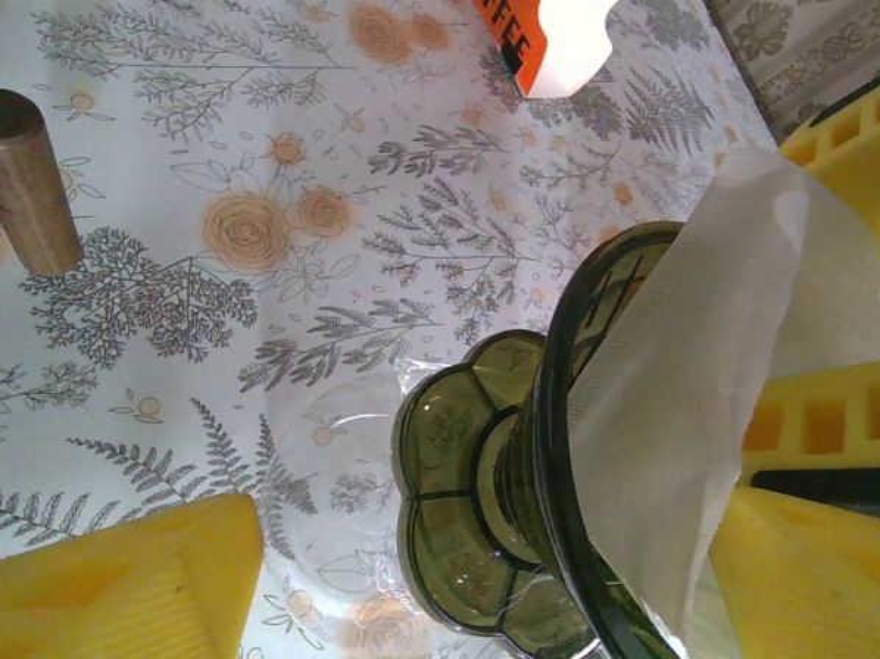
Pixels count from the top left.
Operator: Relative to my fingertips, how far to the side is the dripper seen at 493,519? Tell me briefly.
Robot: 0.003 metres right, roughly.
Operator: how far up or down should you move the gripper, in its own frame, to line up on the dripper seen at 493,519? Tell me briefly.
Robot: You need 0.053 metres down.
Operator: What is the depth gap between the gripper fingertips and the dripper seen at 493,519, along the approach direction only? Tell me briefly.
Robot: Roughly 0.050 metres ahead of the tips.
